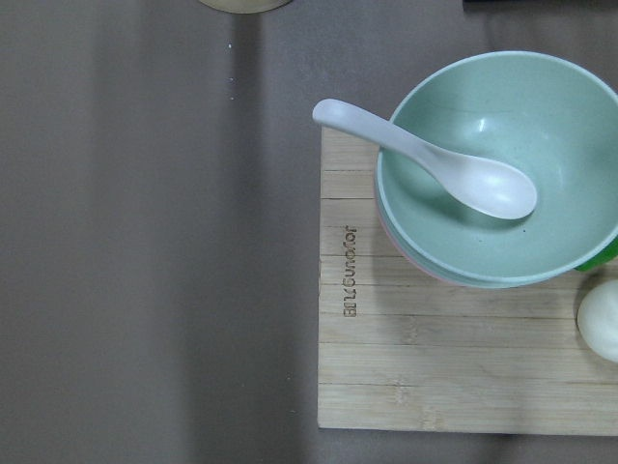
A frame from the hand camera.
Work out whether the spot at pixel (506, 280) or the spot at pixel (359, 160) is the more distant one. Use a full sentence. Comparing how far the spot at pixel (506, 280) and the spot at pixel (359, 160) are from the camera, the farther is the spot at pixel (359, 160).
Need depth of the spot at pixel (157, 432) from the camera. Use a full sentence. The depth of the spot at pixel (157, 432) is 356 millimetres.
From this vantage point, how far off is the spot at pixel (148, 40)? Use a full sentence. Measured from the camera, the spot at pixel (148, 40) is 393 millimetres away.
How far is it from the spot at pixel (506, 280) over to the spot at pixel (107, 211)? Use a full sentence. The real-world distance between the spot at pixel (506, 280) and the spot at pixel (107, 211) is approximately 313 millimetres.
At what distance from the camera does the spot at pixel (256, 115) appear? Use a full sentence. The depth of the spot at pixel (256, 115) is 379 millimetres.
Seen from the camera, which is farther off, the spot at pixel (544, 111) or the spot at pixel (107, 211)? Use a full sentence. Of the pair the spot at pixel (544, 111) and the spot at pixel (107, 211), the one farther out is the spot at pixel (107, 211).
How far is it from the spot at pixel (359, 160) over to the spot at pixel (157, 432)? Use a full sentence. A straight line from the spot at pixel (359, 160) to the spot at pixel (157, 432) would be 270 millimetres long.
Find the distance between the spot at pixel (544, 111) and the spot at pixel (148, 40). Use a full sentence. The spot at pixel (544, 111) and the spot at pixel (148, 40) sit about 324 millimetres from each other.
